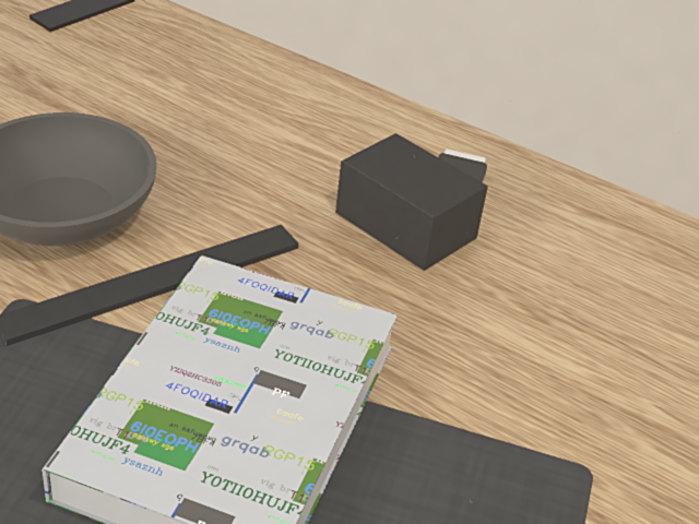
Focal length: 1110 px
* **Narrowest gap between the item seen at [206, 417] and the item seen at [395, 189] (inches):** 2.9 inches
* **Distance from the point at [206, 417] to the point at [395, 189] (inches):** 8.2 inches
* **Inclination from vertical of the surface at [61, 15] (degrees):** 90 degrees
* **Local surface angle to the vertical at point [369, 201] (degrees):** 0 degrees
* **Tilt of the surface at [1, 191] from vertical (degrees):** 51 degrees
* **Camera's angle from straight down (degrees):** 51 degrees
